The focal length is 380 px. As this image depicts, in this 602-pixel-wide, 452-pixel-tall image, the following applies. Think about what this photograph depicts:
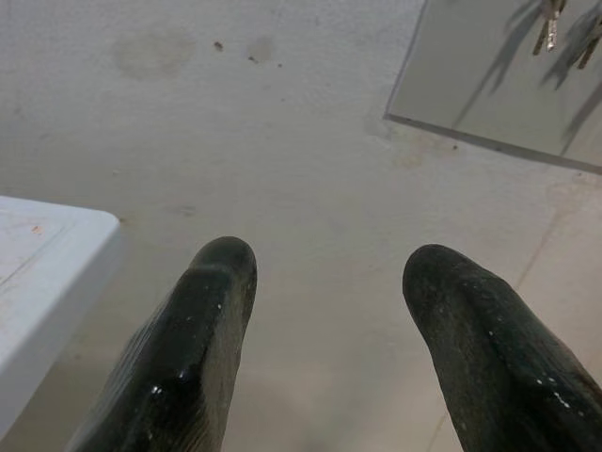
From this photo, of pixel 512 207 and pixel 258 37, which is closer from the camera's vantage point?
pixel 258 37

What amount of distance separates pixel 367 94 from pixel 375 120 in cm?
2.9

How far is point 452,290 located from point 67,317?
26.2cm

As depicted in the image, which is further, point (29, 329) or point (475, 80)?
point (475, 80)

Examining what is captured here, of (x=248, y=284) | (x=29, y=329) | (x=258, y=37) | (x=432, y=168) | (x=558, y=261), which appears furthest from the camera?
(x=558, y=261)

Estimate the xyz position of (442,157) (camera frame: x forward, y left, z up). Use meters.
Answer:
(0.438, -0.158, 0.079)

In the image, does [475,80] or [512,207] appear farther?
[512,207]

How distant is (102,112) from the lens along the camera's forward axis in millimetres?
390

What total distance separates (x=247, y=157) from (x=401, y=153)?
0.174m

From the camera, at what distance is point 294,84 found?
0.390m

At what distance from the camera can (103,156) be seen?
0.412 metres

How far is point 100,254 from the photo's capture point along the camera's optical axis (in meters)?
0.301

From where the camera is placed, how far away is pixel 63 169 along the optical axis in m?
0.415

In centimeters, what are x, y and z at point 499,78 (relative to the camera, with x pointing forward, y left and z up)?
(39.6, -20.4, 15.4)

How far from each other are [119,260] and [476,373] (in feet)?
1.076

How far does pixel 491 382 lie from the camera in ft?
0.206

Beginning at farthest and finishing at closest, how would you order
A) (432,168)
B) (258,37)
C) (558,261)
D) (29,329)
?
1. (558,261)
2. (432,168)
3. (258,37)
4. (29,329)

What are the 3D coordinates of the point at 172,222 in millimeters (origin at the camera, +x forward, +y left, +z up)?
(455, 160, 4)

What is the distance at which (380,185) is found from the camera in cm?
45.1

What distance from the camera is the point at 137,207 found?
1.453 feet

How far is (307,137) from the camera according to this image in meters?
0.418

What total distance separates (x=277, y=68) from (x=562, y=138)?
0.334m

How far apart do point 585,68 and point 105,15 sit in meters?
0.482
